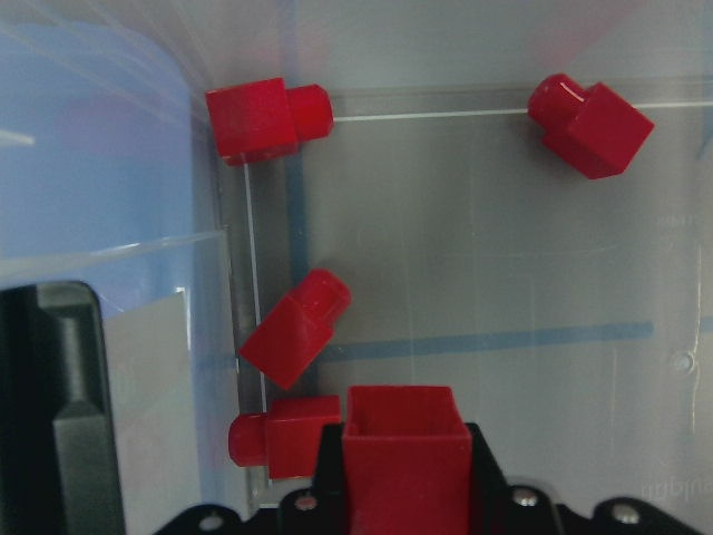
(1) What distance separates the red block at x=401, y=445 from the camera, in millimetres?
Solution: Estimated at 132 mm.
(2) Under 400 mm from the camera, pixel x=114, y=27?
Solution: yes
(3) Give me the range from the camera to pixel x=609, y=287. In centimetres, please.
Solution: Maybe 30.1 cm.
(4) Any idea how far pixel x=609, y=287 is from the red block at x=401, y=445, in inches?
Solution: It's about 8.6 in.
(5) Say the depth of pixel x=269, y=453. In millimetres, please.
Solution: I'd say 253 mm.
